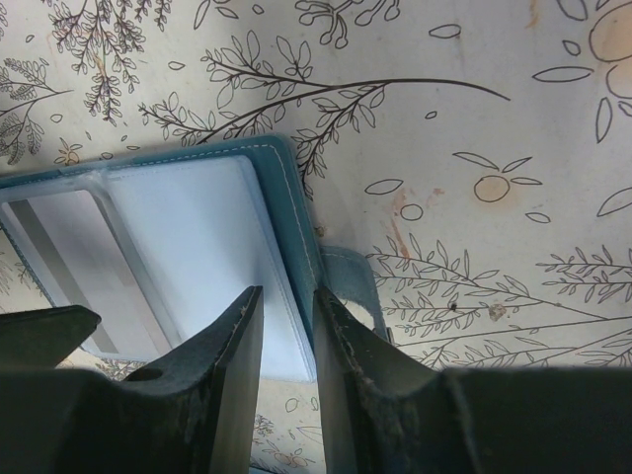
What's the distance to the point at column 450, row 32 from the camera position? 10.1 cm
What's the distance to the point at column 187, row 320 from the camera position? 17.6 cm
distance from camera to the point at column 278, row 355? 16.7 cm
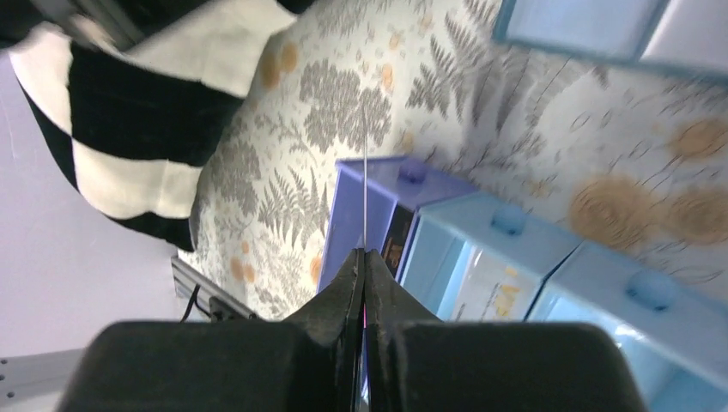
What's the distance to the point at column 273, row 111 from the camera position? 43.5 cm
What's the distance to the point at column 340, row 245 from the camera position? 29.5 cm
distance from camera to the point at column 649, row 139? 19.6 cm
